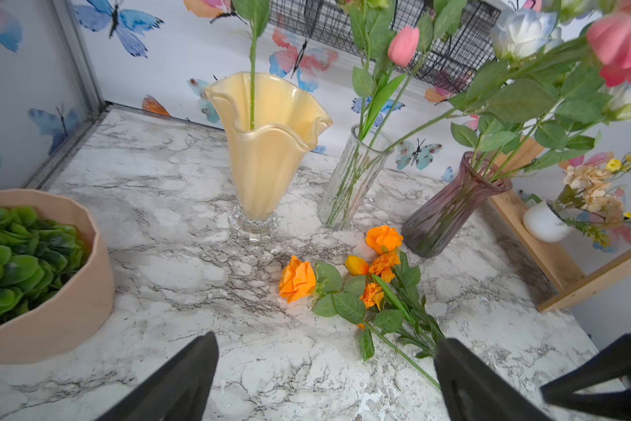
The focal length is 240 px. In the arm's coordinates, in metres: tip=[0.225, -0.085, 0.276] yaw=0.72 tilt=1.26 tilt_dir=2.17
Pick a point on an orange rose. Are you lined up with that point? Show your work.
Orange rose: pixel (297, 281)
Spot straight below the gripper: (250, 420)
Error right in the picture ≈ 0.033 m
Error up in the picture ≈ 0.149 m
Picture right, in the arm's axes = (cos(yaw), sin(yaw)) = (cos(0.72), sin(0.72)) = (0.752, 0.659)
Picture up, in the arm's axes = (-sin(yaw), cos(yaw)) = (-0.659, 0.752)
Move = error right × picture right + error up × picture up = 0.033 × (0.752, 0.659) + 0.149 × (-0.659, 0.752) = (-0.073, 0.134) m
Goal = tip + move = (0.225, -0.085) + (-0.073, 0.134) = (0.152, 0.049) m
Distance to move = √((-0.073)² + 0.134²) = 0.153 m
Lined up (within 0.02 m)? 0.153 ≥ 0.02, so no
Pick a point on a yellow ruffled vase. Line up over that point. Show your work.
Yellow ruffled vase: pixel (267, 151)
Spot straight below the gripper: (250, 420)
Error right in the picture ≈ -0.047 m (measured in the arm's xy plane; from this camera angle, the point appears right of the landing spot)
Error up in the picture ≈ 0.207 m
Picture right, in the arm's axes = (cos(yaw), sin(yaw)) = (cos(0.72), sin(0.72)) = (0.752, 0.659)
Picture up, in the arm's axes = (-sin(yaw), cos(yaw)) = (-0.659, 0.752)
Move = error right × picture right + error up × picture up = -0.047 × (0.752, 0.659) + 0.207 × (-0.659, 0.752) = (-0.172, 0.125) m
Goal = tip + move = (0.225, -0.085) + (-0.172, 0.125) = (0.053, 0.040) m
Distance to move = √((-0.172)² + 0.125²) = 0.213 m
Lined up before moving (within 0.02 m)? 0.213 ≥ 0.02, so no
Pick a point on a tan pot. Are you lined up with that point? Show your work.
Tan pot: pixel (49, 331)
Spot straight below the gripper: (250, 420)
Error right in the picture ≈ -0.195 m
Error up in the picture ≈ 0.049 m
Picture right, in the arm's axes = (cos(yaw), sin(yaw)) = (cos(0.72), sin(0.72)) = (0.752, 0.659)
Picture up, in the arm's axes = (-sin(yaw), cos(yaw)) = (-0.659, 0.752)
Move = error right × picture right + error up × picture up = -0.195 × (0.752, 0.659) + 0.049 × (-0.659, 0.752) = (-0.179, -0.092) m
Goal = tip + move = (0.225, -0.085) + (-0.179, -0.092) = (0.046, -0.177) m
Distance to move = √((-0.179)² + (-0.092)²) = 0.201 m
Lined up (within 0.02 m)? 0.201 ≥ 0.02, so no
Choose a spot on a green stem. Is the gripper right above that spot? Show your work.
Green stem: pixel (374, 331)
Spot straight below the gripper: (250, 420)
Error right in the picture ≈ 0.168 m
Error up in the picture ≈ 0.105 m
Picture right, in the arm's axes = (cos(yaw), sin(yaw)) = (cos(0.72), sin(0.72)) = (0.752, 0.659)
Picture up, in the arm's axes = (-sin(yaw), cos(yaw)) = (-0.659, 0.752)
Move = error right × picture right + error up × picture up = 0.168 × (0.752, 0.659) + 0.105 × (-0.659, 0.752) = (0.057, 0.190) m
Goal = tip + move = (0.225, -0.085) + (0.057, 0.190) = (0.282, 0.105) m
Distance to move = √(0.057² + 0.190²) = 0.198 m
Lined up (within 0.02 m)? 0.198 ≥ 0.02, so no
